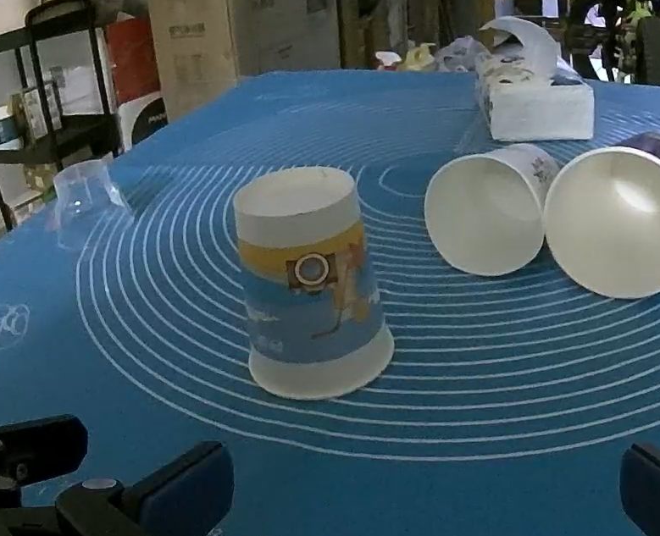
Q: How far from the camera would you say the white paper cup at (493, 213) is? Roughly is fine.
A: 33 centimetres.
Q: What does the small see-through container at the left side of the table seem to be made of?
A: Clear plastic
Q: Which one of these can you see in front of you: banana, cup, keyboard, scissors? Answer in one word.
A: Cup
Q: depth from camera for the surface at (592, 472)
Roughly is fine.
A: 22 centimetres.
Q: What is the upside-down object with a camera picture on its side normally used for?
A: It is normally used for holding drinks.
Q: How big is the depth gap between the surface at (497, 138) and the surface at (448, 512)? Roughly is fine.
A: 31 centimetres.
